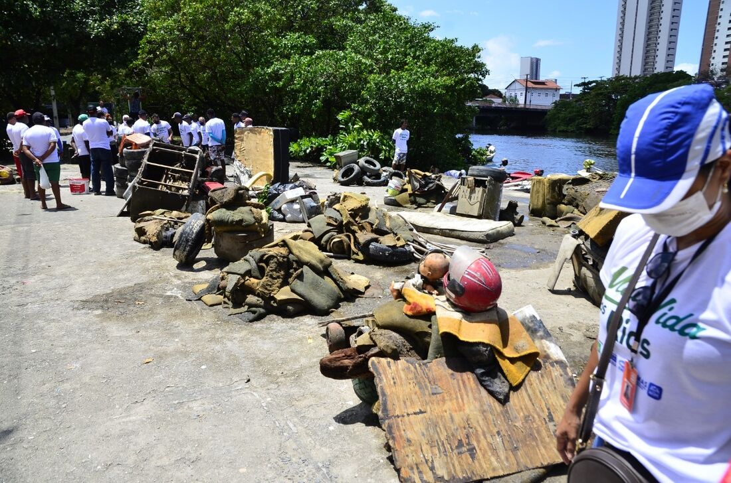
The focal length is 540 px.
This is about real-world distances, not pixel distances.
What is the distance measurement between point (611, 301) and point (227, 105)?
2576 centimetres

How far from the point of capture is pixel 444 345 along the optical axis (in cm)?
349

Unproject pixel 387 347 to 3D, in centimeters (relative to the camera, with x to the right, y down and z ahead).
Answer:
(15, 72, 364)

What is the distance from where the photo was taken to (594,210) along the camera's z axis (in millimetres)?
6340

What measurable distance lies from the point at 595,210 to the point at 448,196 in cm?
479

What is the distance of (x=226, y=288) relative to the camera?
574cm

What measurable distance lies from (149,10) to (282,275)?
21785mm

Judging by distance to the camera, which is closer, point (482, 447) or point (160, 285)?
point (482, 447)

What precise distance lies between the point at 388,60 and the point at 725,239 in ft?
69.7

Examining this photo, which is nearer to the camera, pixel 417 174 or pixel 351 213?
pixel 351 213

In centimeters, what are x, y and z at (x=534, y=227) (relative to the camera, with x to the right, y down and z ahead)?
(330, -27, 1046)

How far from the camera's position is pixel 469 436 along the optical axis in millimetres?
3154

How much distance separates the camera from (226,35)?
72.2ft

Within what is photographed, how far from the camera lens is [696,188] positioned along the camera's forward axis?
4.49 feet

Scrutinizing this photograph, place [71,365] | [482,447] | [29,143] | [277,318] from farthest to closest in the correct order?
[29,143] → [277,318] → [71,365] → [482,447]

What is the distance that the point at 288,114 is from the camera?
2228 cm

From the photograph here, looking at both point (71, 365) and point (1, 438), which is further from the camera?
point (71, 365)

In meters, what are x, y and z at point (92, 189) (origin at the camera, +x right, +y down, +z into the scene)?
(-6.73, -1.28, 13.20)

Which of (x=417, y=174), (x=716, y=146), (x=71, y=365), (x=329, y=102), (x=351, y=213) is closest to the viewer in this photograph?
(x=716, y=146)

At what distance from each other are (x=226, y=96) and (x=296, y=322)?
21440 mm

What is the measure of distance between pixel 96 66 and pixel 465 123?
1577cm

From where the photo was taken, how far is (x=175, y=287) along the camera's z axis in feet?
20.8

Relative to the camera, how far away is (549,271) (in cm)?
755
